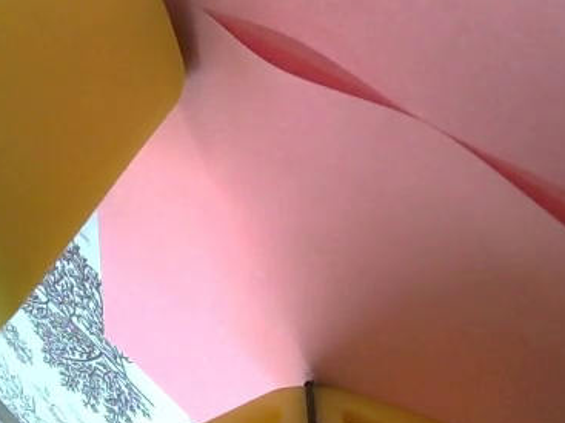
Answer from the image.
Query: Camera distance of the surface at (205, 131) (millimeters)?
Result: Approx. 83 mm.
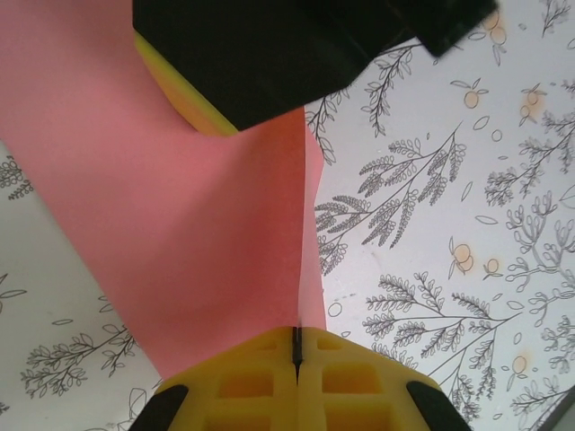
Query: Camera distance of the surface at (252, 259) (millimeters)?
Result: Approx. 133 mm.
